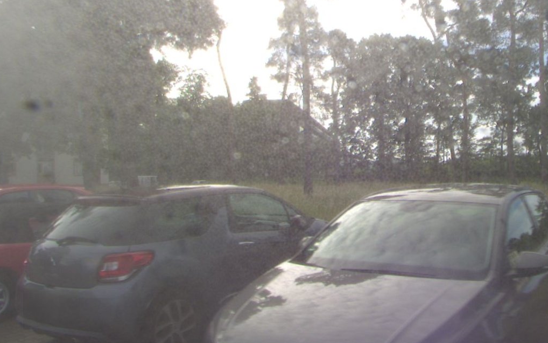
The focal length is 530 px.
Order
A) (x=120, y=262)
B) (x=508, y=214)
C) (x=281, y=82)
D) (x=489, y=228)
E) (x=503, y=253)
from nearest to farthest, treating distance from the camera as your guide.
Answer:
(x=503, y=253) → (x=508, y=214) → (x=489, y=228) → (x=120, y=262) → (x=281, y=82)

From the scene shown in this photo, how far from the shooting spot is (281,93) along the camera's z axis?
63370mm

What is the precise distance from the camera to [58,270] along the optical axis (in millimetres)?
4695

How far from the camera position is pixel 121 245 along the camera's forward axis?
4.55 m

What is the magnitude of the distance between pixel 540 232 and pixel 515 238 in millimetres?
768

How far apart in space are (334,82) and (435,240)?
5257 cm

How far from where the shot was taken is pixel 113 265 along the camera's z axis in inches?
179

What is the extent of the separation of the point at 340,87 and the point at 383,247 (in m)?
51.7

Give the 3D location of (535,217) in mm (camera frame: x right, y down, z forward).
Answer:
(1989, 330, 3765)

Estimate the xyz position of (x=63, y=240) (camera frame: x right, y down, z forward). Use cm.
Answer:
(-173, 56, 477)

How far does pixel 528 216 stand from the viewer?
148 inches

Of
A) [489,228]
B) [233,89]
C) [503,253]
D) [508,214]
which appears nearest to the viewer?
[503,253]

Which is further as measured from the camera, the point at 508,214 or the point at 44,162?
the point at 44,162

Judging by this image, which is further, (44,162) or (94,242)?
(44,162)

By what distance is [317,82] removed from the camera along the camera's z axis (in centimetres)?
6060

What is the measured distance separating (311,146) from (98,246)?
24.4 meters

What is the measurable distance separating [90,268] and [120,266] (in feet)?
0.78

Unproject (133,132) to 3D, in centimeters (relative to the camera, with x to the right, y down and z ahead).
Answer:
(-492, -131, 2002)

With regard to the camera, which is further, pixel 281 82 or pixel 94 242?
pixel 281 82

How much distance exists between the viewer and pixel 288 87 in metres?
58.7

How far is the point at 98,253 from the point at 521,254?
3.27m

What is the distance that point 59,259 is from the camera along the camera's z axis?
15.4 ft

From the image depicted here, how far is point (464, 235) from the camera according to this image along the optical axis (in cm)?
501
